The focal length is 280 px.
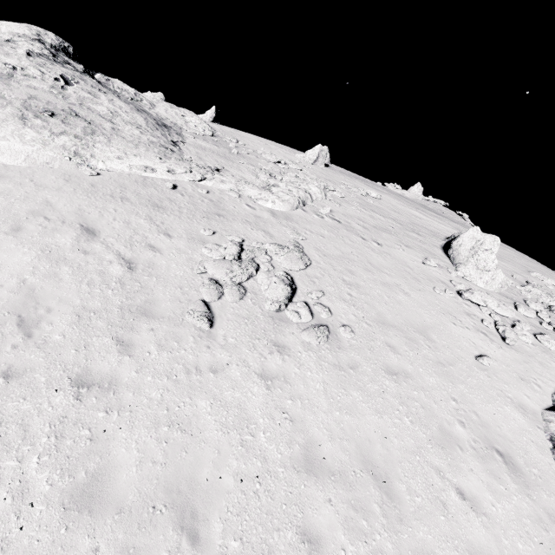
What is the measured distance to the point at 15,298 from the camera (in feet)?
23.2

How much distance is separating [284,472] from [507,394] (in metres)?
8.73

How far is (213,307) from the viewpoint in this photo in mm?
8836

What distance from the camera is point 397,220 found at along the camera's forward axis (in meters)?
22.4

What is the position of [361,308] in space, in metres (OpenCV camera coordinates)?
(3.34, 1.23, 11.09)

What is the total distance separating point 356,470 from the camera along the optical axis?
6.39 m

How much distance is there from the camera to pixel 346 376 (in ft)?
27.2

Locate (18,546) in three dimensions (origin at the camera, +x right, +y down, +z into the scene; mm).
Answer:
(-3899, 4056, 4180)

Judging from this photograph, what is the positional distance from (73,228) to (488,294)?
62.1 feet

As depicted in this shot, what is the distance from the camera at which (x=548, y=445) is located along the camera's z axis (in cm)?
852

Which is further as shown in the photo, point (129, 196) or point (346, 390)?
point (129, 196)

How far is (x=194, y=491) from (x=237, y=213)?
11.8 m

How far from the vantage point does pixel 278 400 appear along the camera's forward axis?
23.3ft

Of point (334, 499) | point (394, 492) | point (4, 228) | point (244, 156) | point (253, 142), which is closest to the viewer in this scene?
point (334, 499)

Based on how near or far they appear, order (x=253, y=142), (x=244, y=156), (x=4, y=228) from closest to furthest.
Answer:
(x=4, y=228)
(x=244, y=156)
(x=253, y=142)

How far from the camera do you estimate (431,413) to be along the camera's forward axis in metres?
8.16

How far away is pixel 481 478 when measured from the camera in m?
7.14

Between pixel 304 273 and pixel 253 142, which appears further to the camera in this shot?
pixel 253 142

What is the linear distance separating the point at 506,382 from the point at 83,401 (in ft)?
43.2

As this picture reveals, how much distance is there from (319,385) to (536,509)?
6023 mm

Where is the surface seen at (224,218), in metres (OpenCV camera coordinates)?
(-2.60, -2.86, 13.55)

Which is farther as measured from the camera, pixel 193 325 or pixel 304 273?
pixel 304 273

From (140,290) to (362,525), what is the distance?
316 inches
